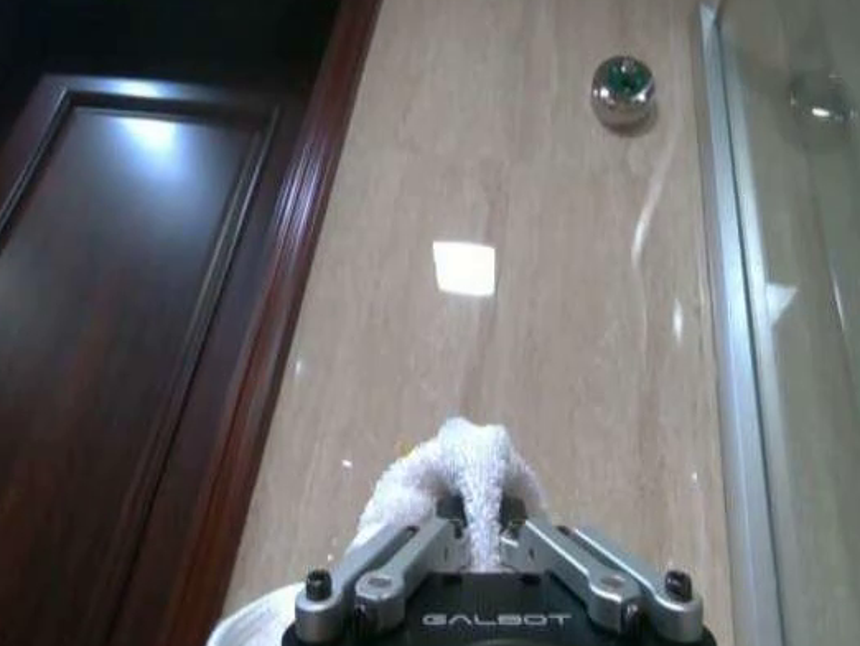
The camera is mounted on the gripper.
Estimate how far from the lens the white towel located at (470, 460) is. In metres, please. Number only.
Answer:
0.21
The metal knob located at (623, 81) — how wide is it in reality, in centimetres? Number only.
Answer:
9
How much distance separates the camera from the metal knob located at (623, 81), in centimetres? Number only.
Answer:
76
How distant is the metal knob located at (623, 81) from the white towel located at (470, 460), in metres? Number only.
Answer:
0.68
